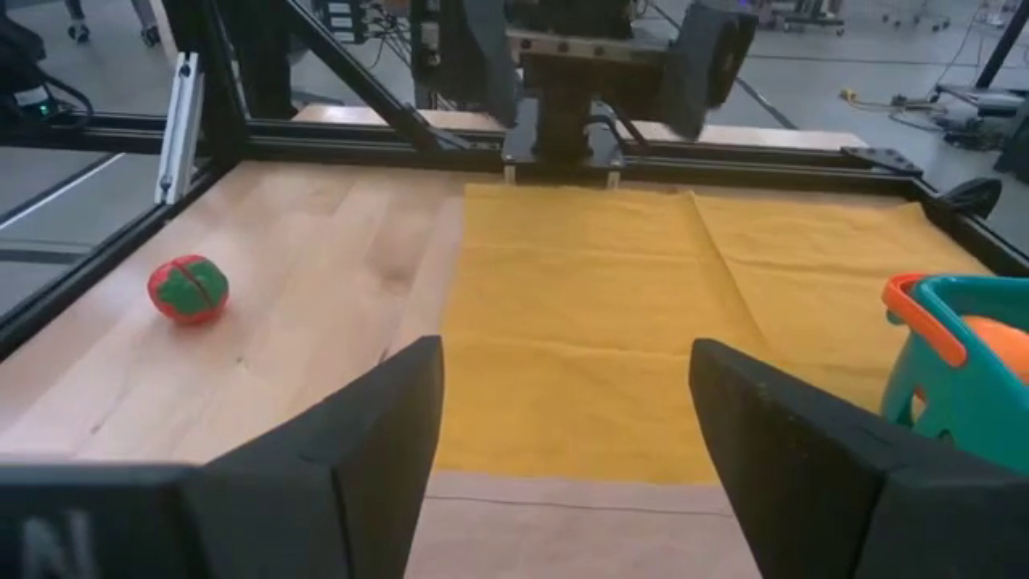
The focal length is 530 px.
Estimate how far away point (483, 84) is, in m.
0.28
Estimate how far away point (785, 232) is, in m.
0.47
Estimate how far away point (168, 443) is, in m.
0.27
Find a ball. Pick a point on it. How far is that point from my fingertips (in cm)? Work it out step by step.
Where the fingertips would meet: at (563, 375), depth ≈ 10.9 cm
Ball: at (187, 287), depth ≈ 32.7 cm
Forward = object depth - fingertip depth = 32.7 - 10.9 = 21.8 cm
Right of the fingertips ≈ -21.5 cm
Down from the fingertips ≈ -1.8 cm
Total distance = √(forward² + right² + down²) = √(21.8² + (-21.5)² + (-1.8)²) = 30.7 cm
